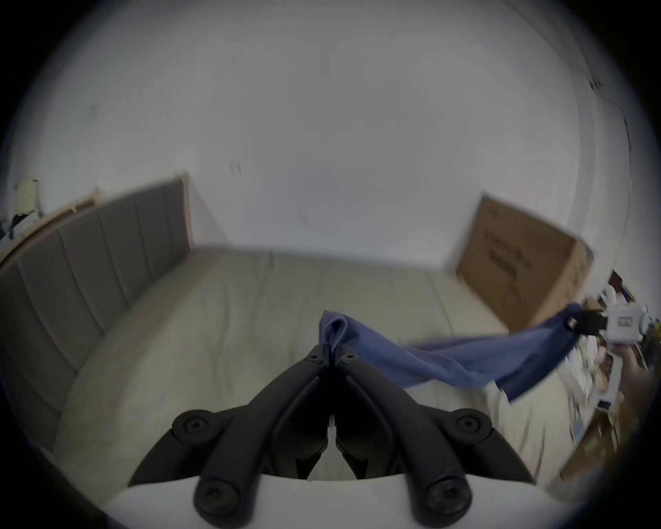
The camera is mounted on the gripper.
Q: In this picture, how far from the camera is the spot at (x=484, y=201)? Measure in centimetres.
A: About 82.1 centimetres from the camera.
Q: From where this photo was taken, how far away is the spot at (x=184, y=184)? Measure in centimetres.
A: Somewhere near 69.6 centimetres.
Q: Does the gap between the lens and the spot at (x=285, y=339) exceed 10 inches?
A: Yes
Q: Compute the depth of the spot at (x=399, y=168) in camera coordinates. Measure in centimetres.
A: Depth: 76.9 centimetres.
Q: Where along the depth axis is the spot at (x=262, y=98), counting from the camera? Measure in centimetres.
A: I'd estimate 58.9 centimetres.
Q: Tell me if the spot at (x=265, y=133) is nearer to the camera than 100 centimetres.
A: Yes
